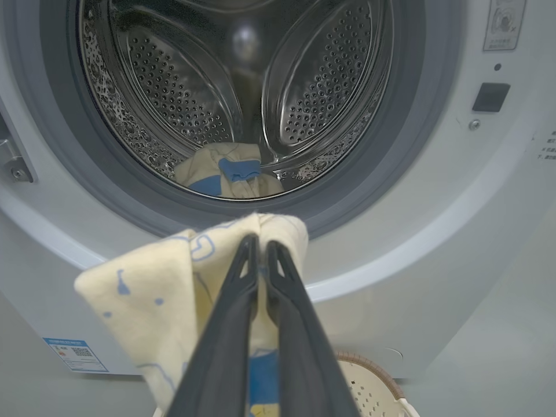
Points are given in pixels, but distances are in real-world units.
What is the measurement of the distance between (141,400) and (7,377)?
246mm

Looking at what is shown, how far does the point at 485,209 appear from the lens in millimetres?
270

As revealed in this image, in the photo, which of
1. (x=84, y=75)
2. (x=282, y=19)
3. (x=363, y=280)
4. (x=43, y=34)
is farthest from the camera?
(x=282, y=19)

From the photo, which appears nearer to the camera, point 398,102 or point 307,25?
point 398,102

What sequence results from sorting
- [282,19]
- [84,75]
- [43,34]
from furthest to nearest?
[282,19]
[84,75]
[43,34]

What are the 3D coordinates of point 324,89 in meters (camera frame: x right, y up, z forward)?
(0.096, 0.243, 0.580)

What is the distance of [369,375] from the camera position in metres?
0.390

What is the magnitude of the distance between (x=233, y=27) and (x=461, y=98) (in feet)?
1.363

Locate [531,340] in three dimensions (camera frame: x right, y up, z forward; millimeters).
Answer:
(517, -269, 587)

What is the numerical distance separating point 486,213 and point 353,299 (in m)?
0.165

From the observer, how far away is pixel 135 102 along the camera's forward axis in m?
0.525

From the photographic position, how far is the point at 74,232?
0.924 feet

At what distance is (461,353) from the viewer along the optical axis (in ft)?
1.823

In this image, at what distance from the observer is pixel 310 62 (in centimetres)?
54.7

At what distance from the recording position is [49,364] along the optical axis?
1.552 feet

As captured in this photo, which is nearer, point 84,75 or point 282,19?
point 84,75

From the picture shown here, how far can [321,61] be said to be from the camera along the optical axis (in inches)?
21.57

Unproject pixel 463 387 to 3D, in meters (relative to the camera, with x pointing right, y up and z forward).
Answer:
(0.324, -0.313, 0.504)

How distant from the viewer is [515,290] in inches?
27.07

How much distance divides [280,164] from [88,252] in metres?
0.431

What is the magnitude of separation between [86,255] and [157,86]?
37.4cm

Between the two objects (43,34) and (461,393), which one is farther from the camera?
(461,393)

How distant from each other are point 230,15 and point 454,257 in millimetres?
497
